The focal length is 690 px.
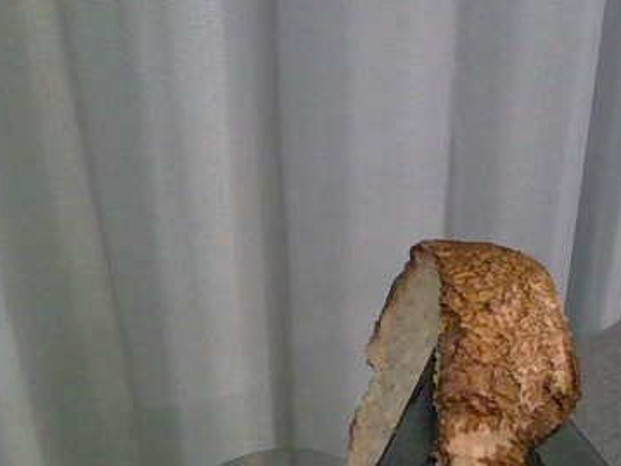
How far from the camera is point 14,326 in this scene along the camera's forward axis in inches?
13.67

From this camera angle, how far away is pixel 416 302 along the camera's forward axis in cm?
10.7

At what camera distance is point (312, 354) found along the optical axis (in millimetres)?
508

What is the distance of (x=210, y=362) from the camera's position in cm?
41.1

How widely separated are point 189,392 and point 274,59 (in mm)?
208

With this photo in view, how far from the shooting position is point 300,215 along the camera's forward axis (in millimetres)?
464

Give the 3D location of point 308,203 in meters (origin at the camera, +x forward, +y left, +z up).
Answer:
(0.457, 0.000, 0.020)

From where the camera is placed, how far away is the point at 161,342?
42.3 cm

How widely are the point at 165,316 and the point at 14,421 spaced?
92 millimetres

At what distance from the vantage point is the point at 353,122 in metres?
0.42

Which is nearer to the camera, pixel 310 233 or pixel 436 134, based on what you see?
pixel 436 134

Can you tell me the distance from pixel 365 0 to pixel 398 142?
0.284 ft

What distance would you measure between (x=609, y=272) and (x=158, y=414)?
401 mm

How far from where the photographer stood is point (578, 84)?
478mm

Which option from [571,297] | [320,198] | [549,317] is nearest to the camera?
[549,317]

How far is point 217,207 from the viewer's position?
365 mm

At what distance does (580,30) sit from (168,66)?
290 mm

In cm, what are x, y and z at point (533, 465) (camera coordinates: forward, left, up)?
(7.3, -2.4, -2.5)

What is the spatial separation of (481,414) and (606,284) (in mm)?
584

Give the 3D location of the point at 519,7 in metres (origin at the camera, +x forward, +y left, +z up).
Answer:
(0.459, -0.145, 0.156)

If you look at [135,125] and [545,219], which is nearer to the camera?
[135,125]

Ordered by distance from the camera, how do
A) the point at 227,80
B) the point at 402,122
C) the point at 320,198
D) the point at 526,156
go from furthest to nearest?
the point at 526,156
the point at 320,198
the point at 402,122
the point at 227,80

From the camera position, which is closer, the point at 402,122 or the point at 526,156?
the point at 402,122
